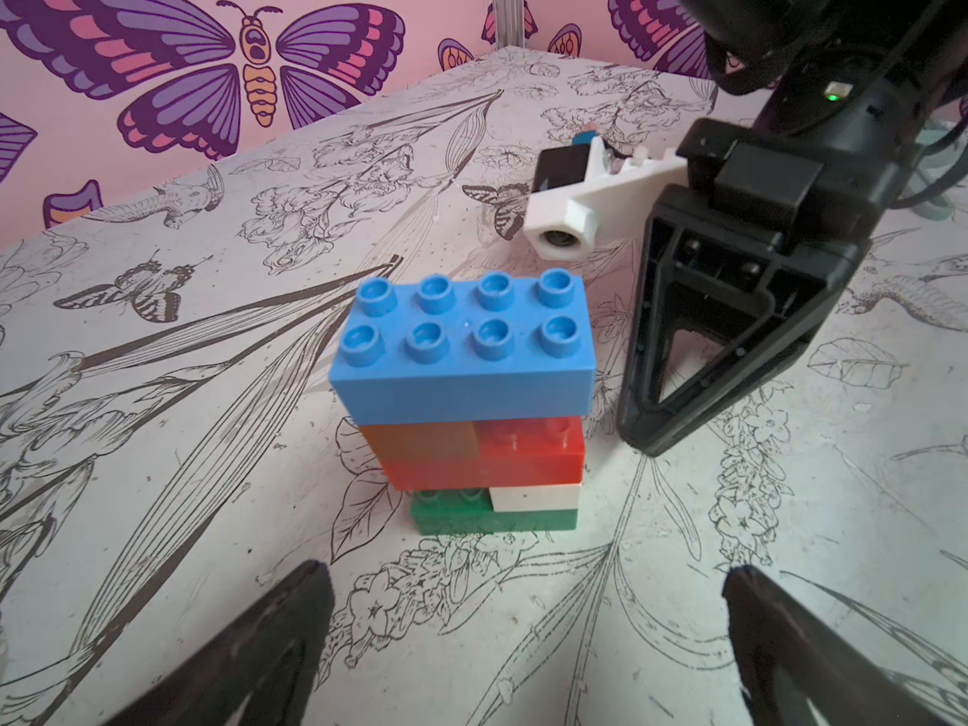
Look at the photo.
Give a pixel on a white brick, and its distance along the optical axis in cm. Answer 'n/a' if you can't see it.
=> (534, 496), 14.1 centimetres
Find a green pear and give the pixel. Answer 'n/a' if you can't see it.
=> n/a
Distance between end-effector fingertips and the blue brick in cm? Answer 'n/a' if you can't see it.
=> 5.4 centimetres
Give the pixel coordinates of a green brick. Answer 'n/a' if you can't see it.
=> (472, 519)
